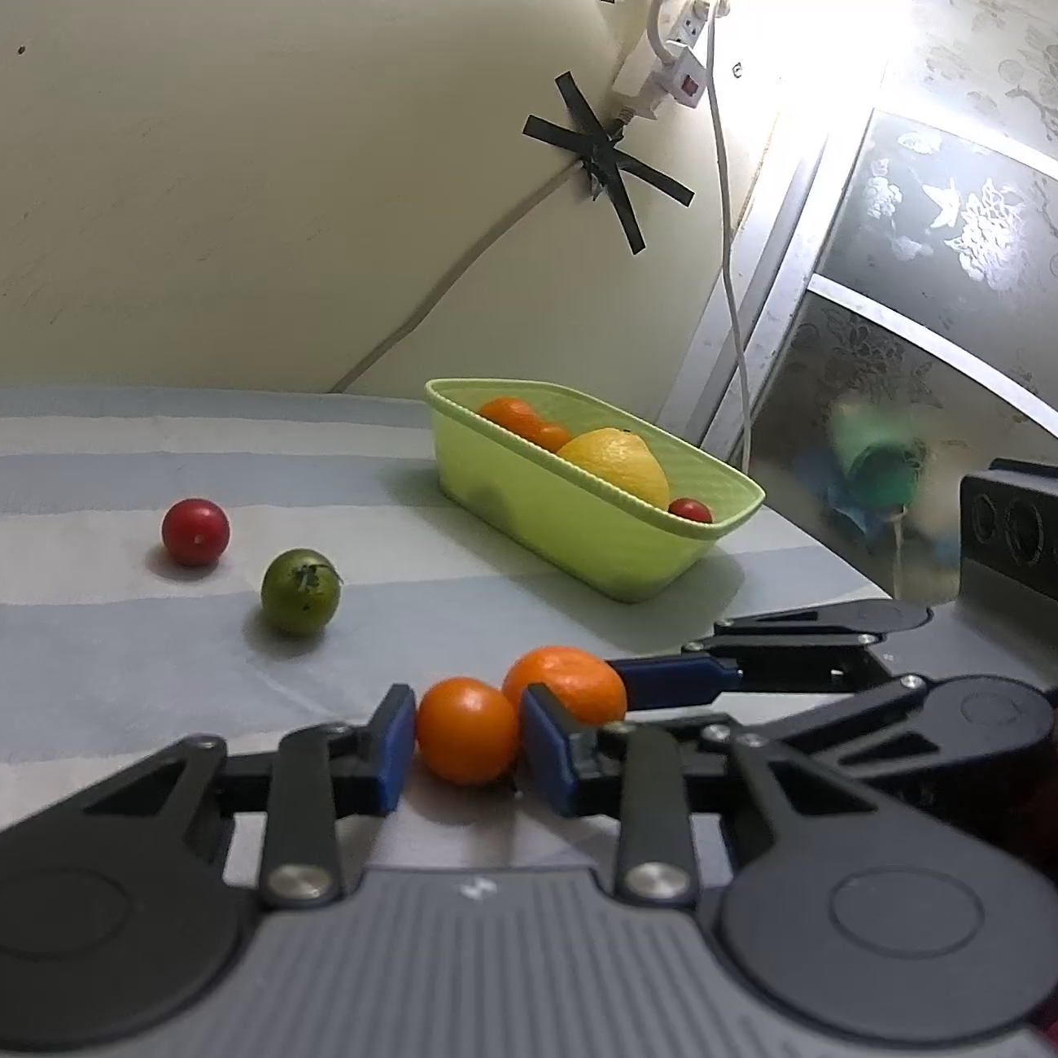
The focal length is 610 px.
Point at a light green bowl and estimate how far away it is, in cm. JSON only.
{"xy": [627, 548], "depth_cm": 26.0}
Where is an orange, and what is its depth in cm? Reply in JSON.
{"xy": [465, 725], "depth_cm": 14.9}
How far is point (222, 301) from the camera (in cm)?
35.9
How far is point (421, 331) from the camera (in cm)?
46.6
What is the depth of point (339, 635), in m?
0.202
